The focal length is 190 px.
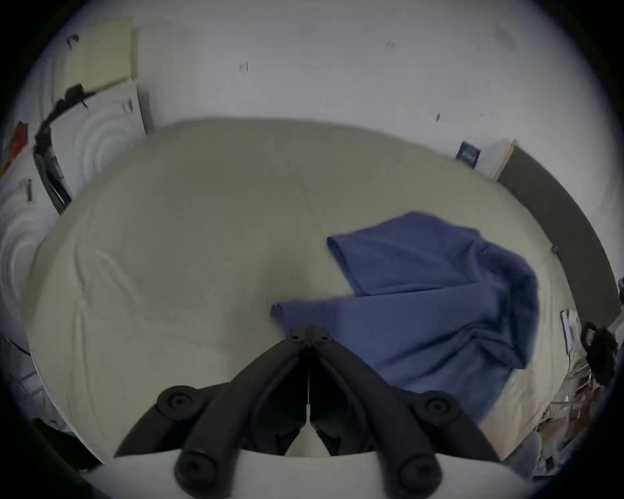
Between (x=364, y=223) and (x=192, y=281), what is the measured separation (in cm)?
23.5

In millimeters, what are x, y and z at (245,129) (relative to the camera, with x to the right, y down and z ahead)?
(-212, -385, 495)

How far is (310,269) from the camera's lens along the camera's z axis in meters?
0.202

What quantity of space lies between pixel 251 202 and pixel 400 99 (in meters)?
0.896

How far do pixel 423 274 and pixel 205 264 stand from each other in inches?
10.40

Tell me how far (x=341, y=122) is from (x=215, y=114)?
61.7cm

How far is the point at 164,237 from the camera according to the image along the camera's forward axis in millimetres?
203

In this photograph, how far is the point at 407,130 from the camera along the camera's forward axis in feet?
2.451

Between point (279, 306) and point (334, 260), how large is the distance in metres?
0.083

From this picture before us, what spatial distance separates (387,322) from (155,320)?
23.4 centimetres

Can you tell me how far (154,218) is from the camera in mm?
222

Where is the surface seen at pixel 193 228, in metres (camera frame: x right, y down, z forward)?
(-0.159, -0.028, 0.218)

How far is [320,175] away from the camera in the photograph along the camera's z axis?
1.088ft

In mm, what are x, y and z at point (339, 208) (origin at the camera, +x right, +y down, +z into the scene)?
(41, -62, 276)

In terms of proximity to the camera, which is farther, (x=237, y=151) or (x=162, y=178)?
(x=237, y=151)

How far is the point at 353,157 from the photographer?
16.50 inches

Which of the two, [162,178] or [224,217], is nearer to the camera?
[224,217]

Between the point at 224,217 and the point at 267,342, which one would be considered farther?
the point at 224,217

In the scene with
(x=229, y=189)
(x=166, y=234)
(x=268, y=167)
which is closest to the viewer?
(x=166, y=234)

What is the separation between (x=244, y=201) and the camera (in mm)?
261

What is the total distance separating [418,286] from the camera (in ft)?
0.616

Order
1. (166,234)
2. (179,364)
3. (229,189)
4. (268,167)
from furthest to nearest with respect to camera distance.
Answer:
(268,167)
(229,189)
(166,234)
(179,364)

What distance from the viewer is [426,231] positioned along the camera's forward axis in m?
0.262
